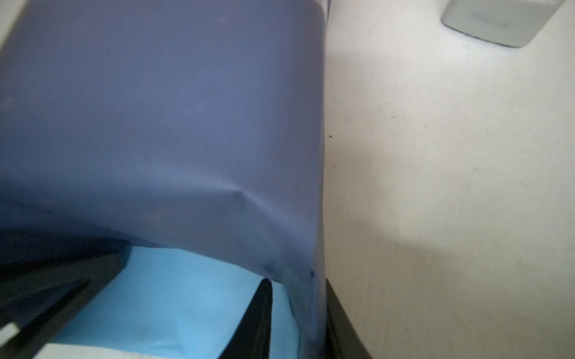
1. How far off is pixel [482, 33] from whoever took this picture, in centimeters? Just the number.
12.4
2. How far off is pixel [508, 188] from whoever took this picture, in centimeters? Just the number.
10.5
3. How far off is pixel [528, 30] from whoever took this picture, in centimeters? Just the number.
11.4
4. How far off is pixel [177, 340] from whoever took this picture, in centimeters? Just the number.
11.0
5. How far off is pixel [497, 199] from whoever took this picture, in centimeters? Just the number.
10.4
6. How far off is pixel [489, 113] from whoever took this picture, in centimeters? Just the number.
11.6
